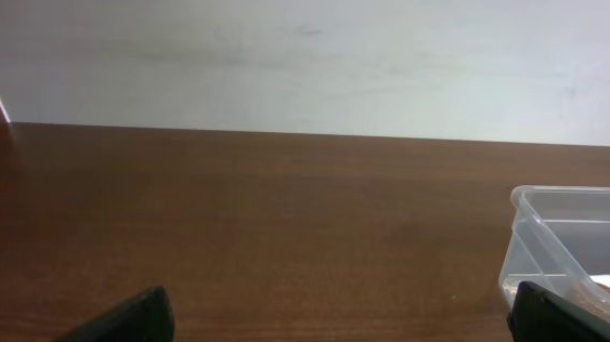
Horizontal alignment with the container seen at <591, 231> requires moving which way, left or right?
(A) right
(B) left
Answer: A
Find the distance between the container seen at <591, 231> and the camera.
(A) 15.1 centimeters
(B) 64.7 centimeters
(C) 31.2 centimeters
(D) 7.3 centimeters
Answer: C
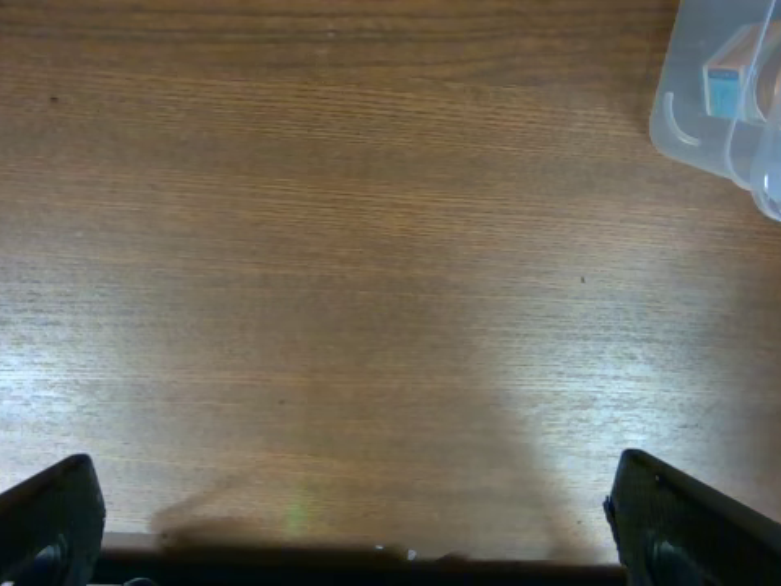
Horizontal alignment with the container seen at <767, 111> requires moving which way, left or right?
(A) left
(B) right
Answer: B
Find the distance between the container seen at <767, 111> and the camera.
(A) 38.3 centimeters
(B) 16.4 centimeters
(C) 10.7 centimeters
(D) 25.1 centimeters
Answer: B
